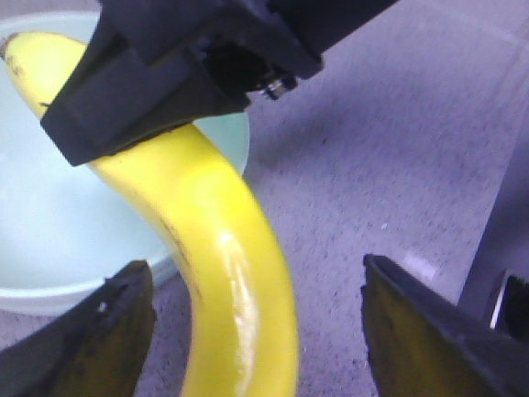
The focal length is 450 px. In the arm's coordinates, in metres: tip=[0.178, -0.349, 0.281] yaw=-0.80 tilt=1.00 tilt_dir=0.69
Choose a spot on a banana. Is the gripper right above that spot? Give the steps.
Banana: pixel (230, 257)
Spot straight below the gripper: (240, 345)
Offset right in the image ≈ -0.005 m
Offset up in the image ≈ 0.026 m
Image right, in the arm's axes = (cos(yaw), sin(yaw)) = (cos(-0.80), sin(-0.80)) = (0.697, -0.717)
Image up, in the arm's axes = (-sin(yaw), cos(yaw)) = (0.717, 0.697)
Move = offset right · image right + offset up · image up = -0.005 · (0.697, -0.717) + 0.026 · (0.717, 0.697) = (0.015, 0.022) m
Goal = tip + move = (0.178, -0.349) + (0.015, 0.022) = (0.193, -0.327) m
Length of the move = √(0.015² + 0.022²) = 0.027 m
Lined up (within 0.02 m)? 0.027 ≥ 0.02, so no
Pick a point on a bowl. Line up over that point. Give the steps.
Bowl: pixel (18, 202)
Spot straight below the gripper: (240, 345)
Offset right in the image ≈ -0.130 m
Offset up in the image ≈ 0.121 m
Image right, in the arm's axes = (cos(yaw), sin(yaw)) = (cos(-0.80), sin(-0.80)) = (0.697, -0.717)
Image up, in the arm's axes = (-sin(yaw), cos(yaw)) = (0.717, 0.697)
Move = offset right · image right + offset up · image up = -0.130 · (0.697, -0.717) + 0.121 · (0.717, 0.697) = (-0.004, 0.178) m
Goal = tip + move = (0.178, -0.349) + (-0.004, 0.178) = (0.174, -0.171) m
Length of the move = √((-0.004)² + 0.178²) = 0.178 m
Lined up before the move (within 0.02 m)? 0.178 ≥ 0.02, so no
